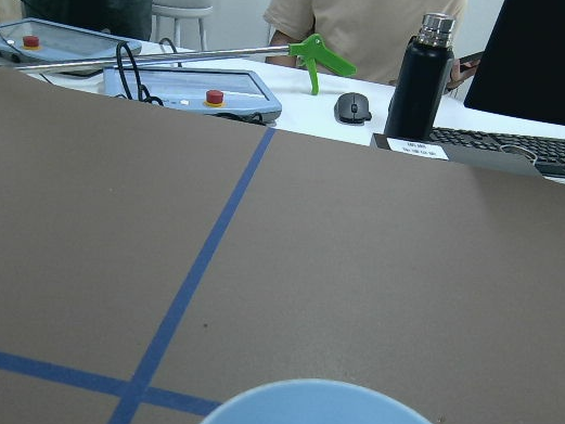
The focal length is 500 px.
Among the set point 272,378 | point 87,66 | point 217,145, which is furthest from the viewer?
point 87,66

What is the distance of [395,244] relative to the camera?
0.410 m

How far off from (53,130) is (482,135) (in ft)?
2.322

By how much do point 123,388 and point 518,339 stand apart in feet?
0.816

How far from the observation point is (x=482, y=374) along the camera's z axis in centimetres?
29.6

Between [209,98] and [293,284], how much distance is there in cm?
55.6

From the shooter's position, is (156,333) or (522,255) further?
(522,255)

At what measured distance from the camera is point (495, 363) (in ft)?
1.003

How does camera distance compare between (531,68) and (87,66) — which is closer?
(531,68)

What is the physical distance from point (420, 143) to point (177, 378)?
547 mm

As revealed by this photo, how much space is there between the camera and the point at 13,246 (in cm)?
33.9

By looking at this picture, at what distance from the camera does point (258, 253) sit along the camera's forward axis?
0.373 metres

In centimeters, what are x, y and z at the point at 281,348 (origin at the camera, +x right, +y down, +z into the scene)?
(-0.1, 8.0, 29.2)

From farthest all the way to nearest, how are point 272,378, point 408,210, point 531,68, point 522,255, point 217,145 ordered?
point 531,68, point 217,145, point 408,210, point 522,255, point 272,378

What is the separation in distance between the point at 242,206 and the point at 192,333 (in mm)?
160

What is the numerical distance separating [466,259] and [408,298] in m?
0.085

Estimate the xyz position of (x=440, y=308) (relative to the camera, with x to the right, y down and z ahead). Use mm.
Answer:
(110, 67, 346)

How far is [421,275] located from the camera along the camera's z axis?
377 mm

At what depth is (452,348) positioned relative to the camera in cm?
31.2

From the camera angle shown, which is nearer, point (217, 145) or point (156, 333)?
point (156, 333)

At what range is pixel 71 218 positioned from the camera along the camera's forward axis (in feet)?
1.243

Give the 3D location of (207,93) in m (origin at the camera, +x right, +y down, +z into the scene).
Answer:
(-0.123, -0.195, 0.829)

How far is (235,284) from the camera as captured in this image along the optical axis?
33.8 cm
